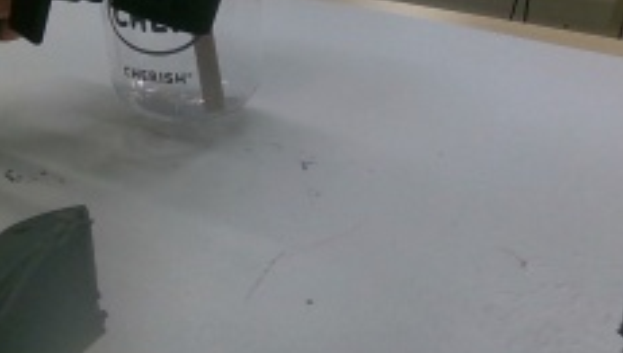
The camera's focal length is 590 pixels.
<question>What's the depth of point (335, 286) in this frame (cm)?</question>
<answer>The camera is 19.8 cm from point (335, 286).</answer>
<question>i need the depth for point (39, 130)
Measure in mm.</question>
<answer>About 297 mm from the camera.</answer>
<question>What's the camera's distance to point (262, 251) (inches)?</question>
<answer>It's roughly 8.4 in from the lens.</answer>
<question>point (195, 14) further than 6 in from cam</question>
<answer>Yes</answer>
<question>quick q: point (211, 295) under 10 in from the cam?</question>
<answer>Yes</answer>
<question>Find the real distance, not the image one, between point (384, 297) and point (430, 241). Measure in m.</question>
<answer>Somewhere around 0.036 m.</answer>
